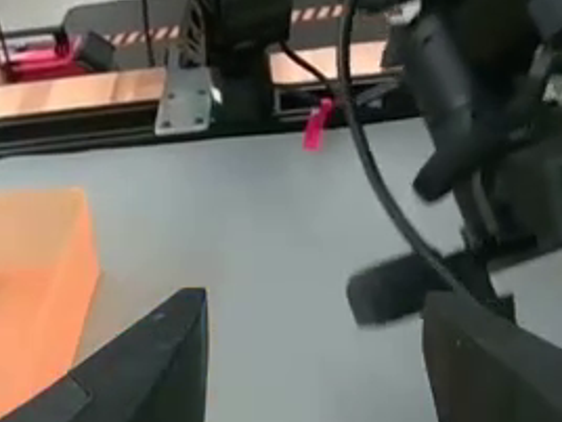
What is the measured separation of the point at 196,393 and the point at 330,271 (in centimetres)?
38.8

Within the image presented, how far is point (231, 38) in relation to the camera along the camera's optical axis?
570 millimetres

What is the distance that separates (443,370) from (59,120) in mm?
629

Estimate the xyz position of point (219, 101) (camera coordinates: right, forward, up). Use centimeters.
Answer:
(-5.8, 62.4, 10.1)

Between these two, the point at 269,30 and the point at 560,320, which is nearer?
the point at 560,320

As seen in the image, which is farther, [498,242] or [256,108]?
[256,108]

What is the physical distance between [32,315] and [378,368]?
0.241 m

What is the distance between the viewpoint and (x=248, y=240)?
20.09 inches

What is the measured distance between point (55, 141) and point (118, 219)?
14.4 cm

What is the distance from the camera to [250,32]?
56.7cm

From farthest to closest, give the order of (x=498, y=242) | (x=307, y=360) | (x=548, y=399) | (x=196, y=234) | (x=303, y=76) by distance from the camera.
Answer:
(x=303, y=76) > (x=196, y=234) > (x=307, y=360) > (x=498, y=242) > (x=548, y=399)

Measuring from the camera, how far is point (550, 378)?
0.248 feet

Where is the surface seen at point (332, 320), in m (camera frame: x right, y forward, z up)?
(0.033, 0.444, -0.071)

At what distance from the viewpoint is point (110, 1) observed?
3.067m

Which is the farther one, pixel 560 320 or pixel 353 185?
pixel 353 185

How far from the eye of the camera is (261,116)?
24.36 inches

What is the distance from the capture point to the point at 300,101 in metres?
0.634

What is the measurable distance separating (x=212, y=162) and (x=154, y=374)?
0.523 m

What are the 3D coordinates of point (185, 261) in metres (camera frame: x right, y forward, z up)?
(-0.071, 0.498, -0.037)

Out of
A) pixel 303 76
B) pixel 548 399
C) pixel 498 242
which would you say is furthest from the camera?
pixel 303 76

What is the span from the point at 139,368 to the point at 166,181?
0.509m

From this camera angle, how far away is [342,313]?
1.469 ft

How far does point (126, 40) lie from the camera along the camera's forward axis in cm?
268.4
